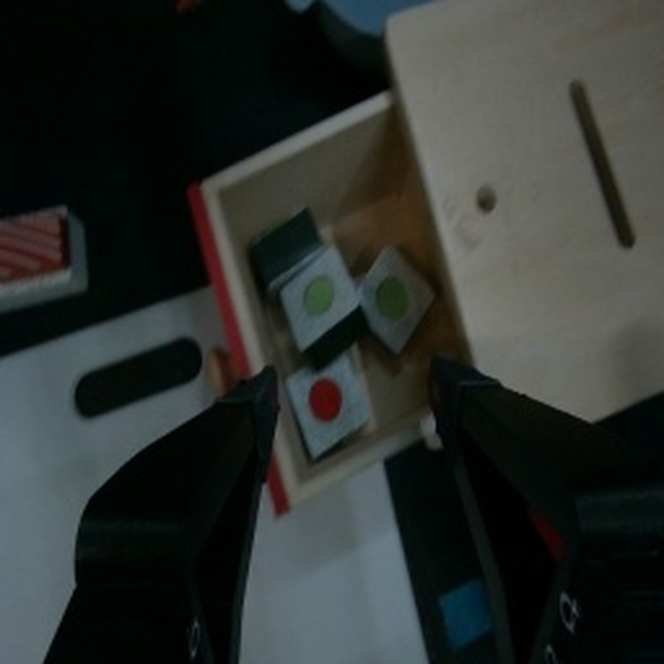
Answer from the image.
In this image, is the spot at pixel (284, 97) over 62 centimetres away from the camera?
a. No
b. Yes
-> a
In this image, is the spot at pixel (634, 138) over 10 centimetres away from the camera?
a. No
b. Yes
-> b
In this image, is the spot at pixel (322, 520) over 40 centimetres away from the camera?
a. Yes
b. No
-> b
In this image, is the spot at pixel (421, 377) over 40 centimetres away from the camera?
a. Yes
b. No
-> b
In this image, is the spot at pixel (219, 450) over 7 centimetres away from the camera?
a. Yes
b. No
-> a
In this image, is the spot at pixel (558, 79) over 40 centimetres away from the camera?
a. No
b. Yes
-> a
